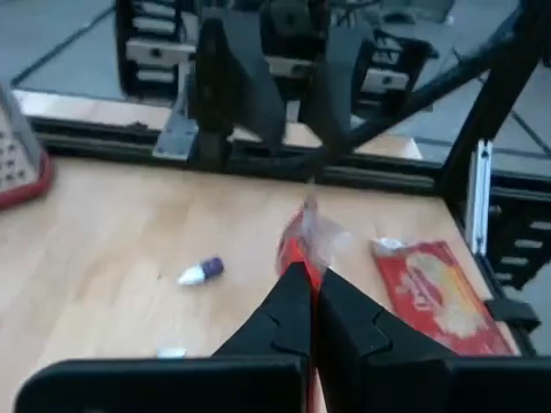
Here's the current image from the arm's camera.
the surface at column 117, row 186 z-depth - 19.5 inches
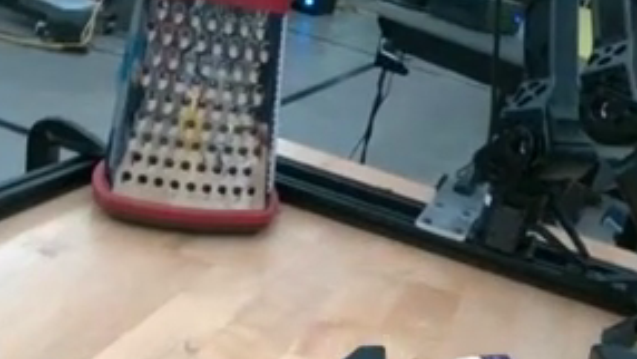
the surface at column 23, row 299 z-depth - 19.4 inches
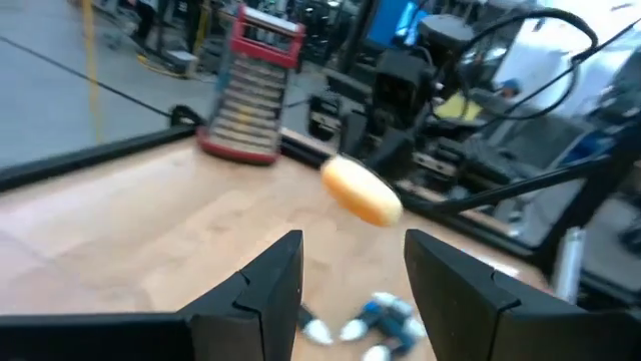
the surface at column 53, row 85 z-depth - 105.8 inches
